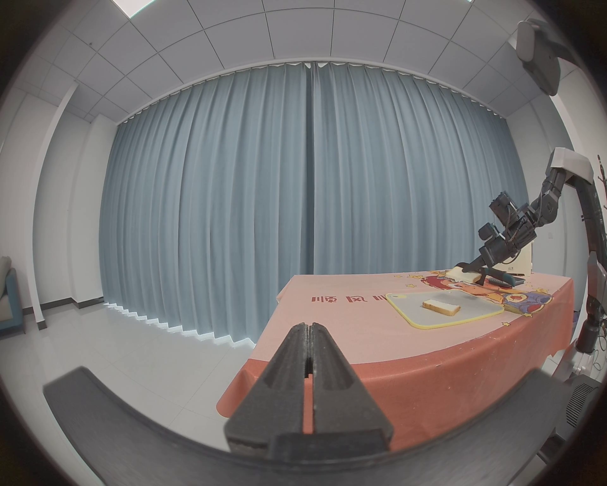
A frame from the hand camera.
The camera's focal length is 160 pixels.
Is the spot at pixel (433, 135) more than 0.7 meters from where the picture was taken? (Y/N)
Y
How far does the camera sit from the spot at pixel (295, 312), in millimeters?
338 millimeters
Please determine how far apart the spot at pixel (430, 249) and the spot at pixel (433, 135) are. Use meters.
1.140 meters
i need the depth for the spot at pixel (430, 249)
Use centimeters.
118.9 centimeters
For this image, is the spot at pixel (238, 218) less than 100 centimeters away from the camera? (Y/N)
N
